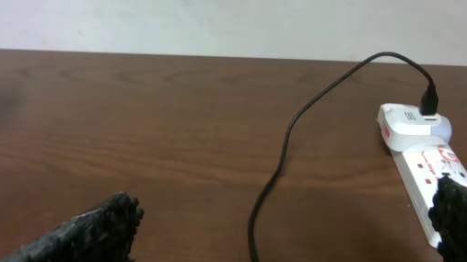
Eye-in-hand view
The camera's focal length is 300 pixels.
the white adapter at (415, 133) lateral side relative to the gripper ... right
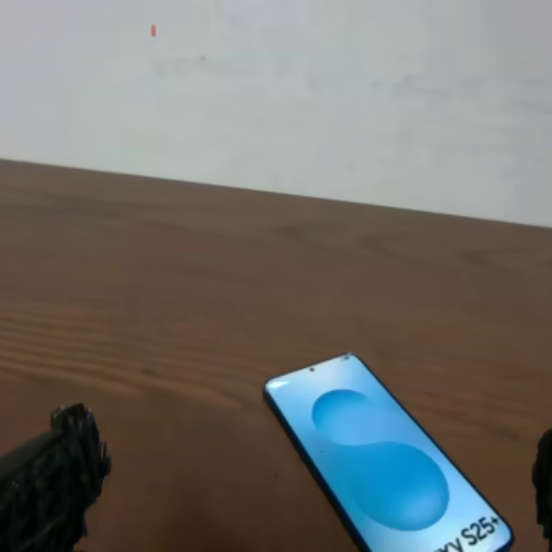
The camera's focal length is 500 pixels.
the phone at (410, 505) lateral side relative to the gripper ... right
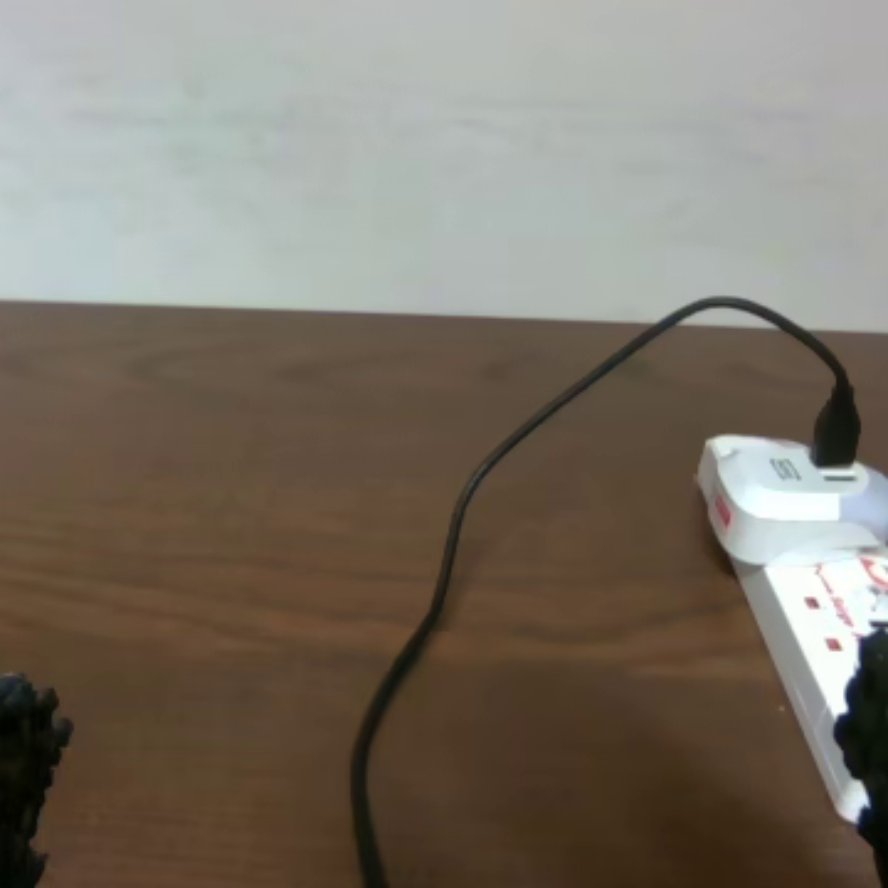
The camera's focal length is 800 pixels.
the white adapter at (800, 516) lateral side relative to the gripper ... right
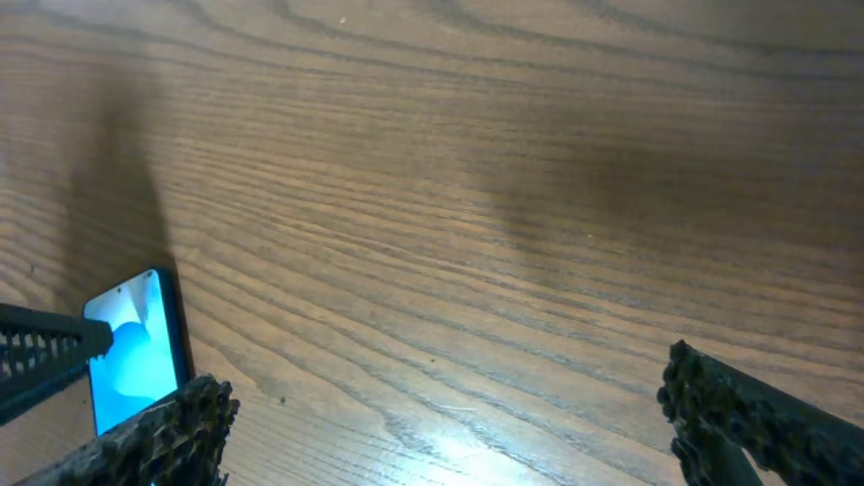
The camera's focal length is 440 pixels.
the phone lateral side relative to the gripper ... left
